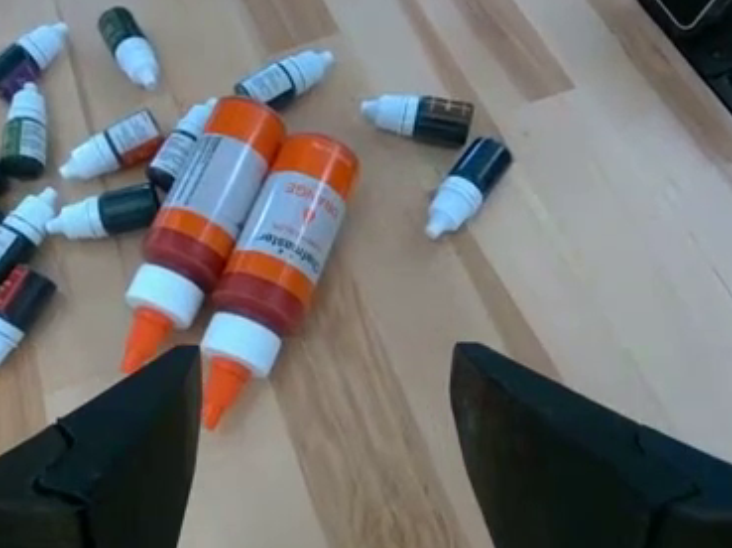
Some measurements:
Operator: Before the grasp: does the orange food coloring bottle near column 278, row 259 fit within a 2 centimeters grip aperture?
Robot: No.
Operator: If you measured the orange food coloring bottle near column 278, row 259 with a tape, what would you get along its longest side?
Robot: 11.9 centimeters.
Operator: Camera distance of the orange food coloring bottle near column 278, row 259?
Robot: 23.4 centimeters.
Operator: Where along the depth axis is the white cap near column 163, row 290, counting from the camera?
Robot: 23.8 centimeters.
